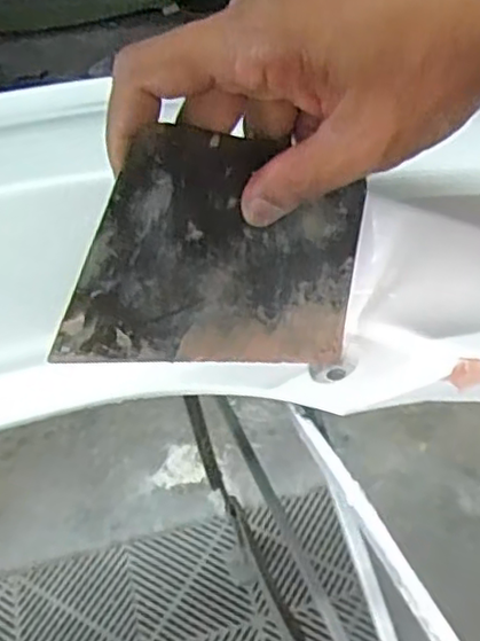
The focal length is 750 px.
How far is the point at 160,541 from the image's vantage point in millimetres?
1338

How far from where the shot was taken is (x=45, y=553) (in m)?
1.34

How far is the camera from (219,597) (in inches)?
49.82

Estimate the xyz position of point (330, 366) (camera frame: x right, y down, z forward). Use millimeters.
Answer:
(45, 23, 371)

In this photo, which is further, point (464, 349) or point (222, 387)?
point (222, 387)

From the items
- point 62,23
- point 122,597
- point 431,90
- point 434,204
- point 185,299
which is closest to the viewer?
point 431,90

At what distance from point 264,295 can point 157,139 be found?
0.297 ft

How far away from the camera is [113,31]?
2.38 meters

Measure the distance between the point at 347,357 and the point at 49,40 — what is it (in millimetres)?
2300

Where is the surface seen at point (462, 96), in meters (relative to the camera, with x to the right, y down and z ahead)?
(0.076, -0.077, 0.253)

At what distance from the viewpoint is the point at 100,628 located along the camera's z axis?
1.25 meters

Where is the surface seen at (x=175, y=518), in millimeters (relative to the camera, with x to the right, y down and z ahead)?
(-114, 355, 1359)

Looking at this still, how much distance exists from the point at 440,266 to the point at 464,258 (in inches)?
0.46

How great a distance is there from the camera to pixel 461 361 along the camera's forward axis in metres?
0.32

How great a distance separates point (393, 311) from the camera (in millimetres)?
352

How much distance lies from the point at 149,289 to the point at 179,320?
2.2 cm

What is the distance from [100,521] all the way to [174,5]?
67.59 inches

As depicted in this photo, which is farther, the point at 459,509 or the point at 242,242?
the point at 459,509

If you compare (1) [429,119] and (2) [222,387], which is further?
(2) [222,387]

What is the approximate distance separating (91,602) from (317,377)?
41.46 inches

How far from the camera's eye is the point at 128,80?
260mm

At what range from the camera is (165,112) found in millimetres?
278

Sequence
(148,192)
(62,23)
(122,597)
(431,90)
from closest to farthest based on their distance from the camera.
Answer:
(431,90) → (148,192) → (122,597) → (62,23)
